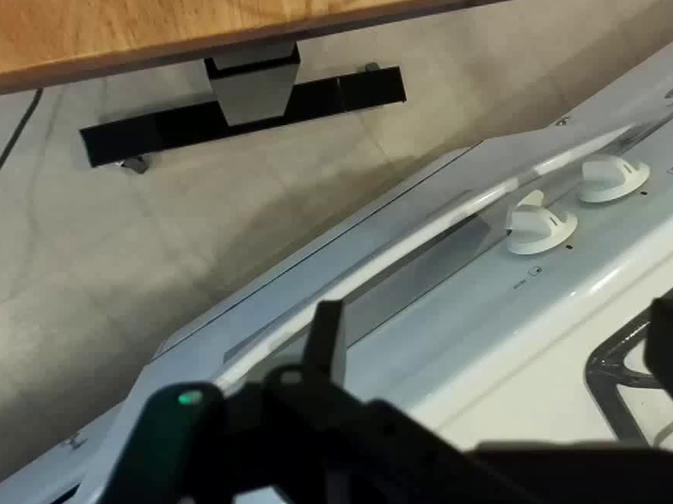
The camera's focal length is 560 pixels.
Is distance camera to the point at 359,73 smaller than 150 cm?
yes

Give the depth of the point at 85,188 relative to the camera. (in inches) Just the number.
44.6

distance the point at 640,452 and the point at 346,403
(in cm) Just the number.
5.1

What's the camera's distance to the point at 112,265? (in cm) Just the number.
116.3

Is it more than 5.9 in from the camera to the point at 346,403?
no

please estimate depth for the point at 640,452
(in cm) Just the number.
8.9

